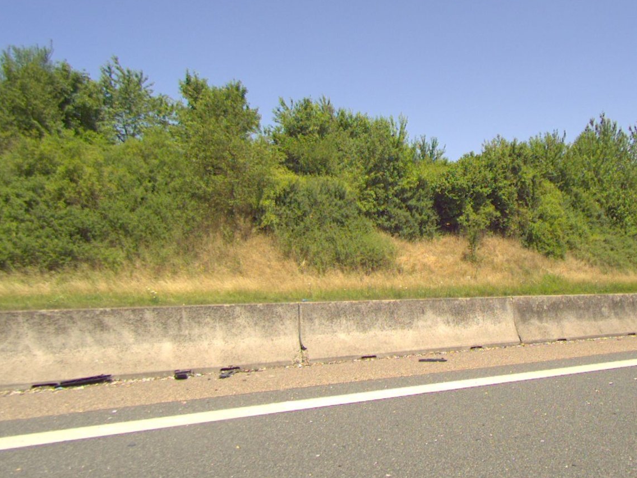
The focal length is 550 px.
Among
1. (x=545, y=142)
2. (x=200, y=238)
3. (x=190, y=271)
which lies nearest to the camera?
(x=190, y=271)

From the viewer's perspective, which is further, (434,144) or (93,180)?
(434,144)

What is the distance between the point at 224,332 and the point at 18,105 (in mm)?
30939

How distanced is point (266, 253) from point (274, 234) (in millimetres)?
1749

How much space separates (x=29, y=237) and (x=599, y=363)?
24.2 metres

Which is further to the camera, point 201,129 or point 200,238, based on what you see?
point 201,129

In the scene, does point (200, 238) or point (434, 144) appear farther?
point (434, 144)

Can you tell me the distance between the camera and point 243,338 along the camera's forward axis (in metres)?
7.33

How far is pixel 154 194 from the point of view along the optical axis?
29541mm

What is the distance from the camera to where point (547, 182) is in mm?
45602

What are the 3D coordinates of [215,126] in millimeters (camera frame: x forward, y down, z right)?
(30866, -5837, -5496)

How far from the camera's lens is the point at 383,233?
114 feet

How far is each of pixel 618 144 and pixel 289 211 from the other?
3771 cm

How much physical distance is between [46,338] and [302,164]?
3377 centimetres

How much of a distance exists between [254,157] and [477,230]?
17.4 m

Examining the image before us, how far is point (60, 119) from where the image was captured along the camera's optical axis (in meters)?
34.9

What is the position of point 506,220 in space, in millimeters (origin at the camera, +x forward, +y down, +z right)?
(41666, -1408, 14589)

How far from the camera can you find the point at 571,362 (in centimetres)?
717

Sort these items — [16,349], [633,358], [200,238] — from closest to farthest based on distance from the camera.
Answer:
[16,349] < [633,358] < [200,238]

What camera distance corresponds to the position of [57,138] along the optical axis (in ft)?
93.7

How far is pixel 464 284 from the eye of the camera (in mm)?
30212

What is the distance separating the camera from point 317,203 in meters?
33.6

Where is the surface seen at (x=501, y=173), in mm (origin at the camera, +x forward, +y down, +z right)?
(42641, -5017, 14478)
